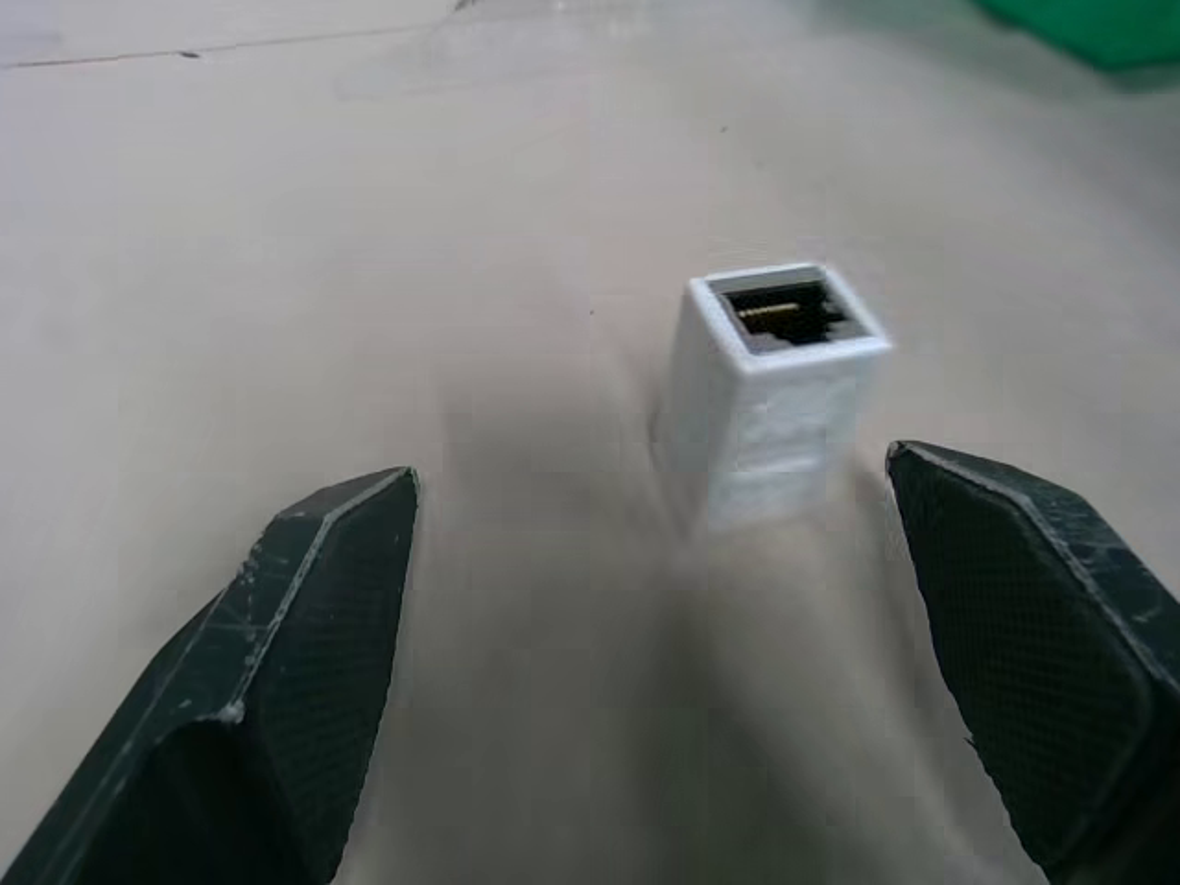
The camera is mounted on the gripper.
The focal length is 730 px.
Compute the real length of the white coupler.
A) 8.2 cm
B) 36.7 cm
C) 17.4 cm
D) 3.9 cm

D

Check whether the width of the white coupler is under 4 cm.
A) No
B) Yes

B

